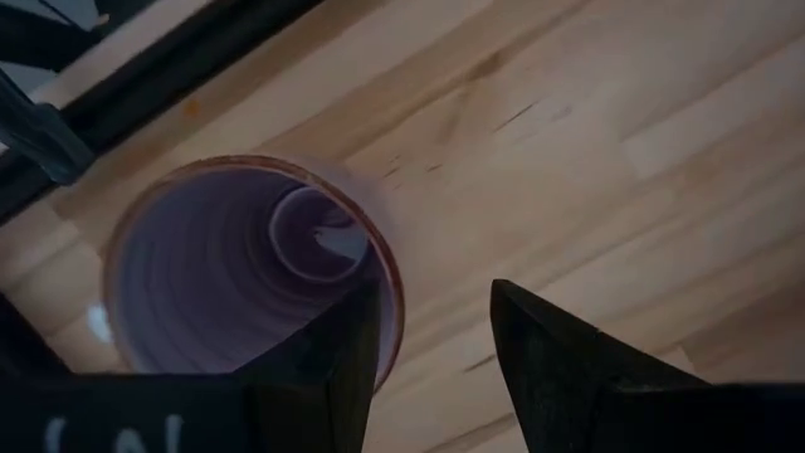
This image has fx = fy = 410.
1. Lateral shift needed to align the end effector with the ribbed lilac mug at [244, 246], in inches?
3.5 in left to line up with the ribbed lilac mug at [244, 246].
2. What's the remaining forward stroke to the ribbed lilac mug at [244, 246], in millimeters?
Roughly 88 mm.
